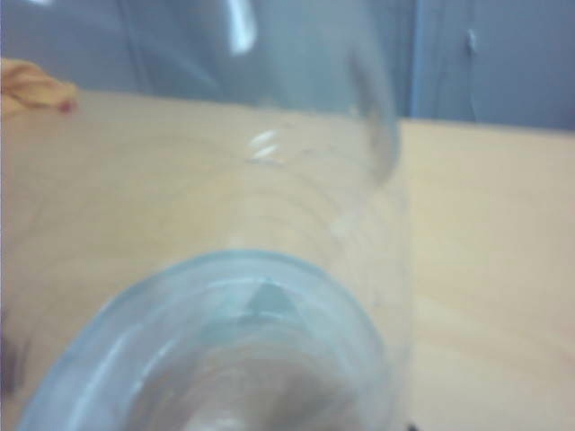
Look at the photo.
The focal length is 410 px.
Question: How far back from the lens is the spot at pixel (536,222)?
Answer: Close to 35.3 centimetres.

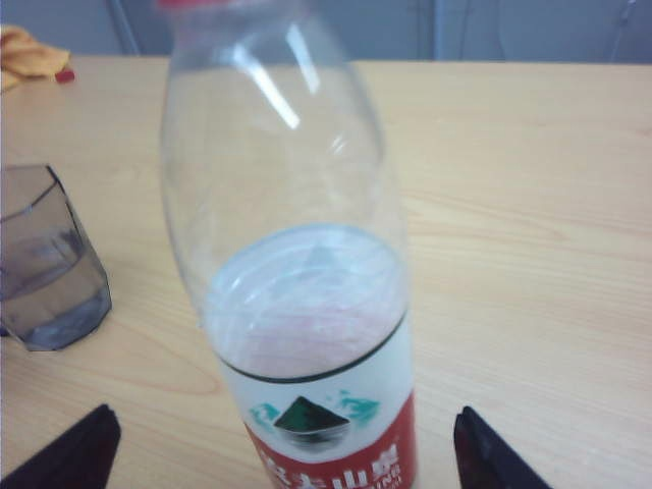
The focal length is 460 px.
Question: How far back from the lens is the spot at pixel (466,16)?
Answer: Close to 167.7 centimetres.

